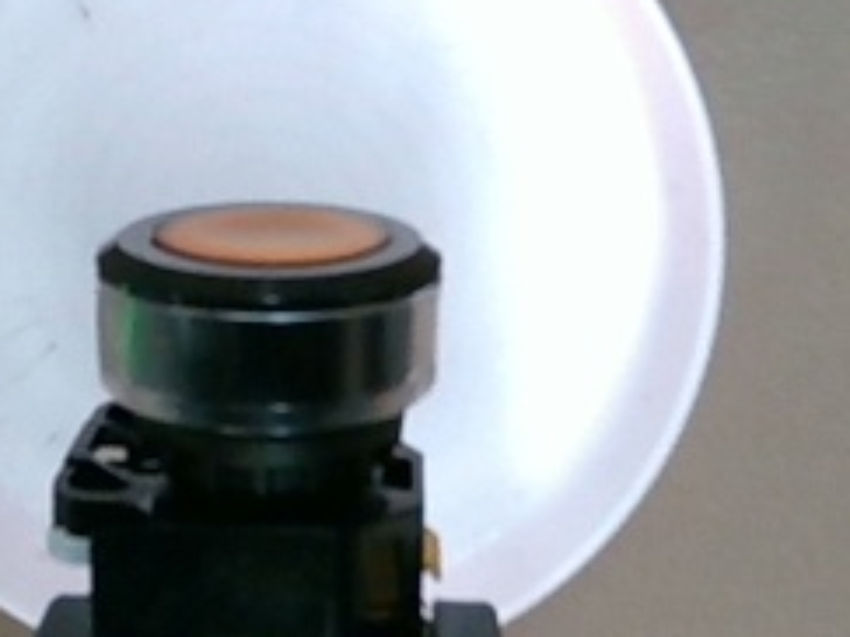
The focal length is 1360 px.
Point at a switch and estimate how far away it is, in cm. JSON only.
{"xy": [271, 362], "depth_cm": 12.3}
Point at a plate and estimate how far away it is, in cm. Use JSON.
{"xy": [257, 12], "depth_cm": 27.1}
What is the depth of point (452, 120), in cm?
27.2
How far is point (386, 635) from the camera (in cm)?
12.8
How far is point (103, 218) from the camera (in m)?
0.280
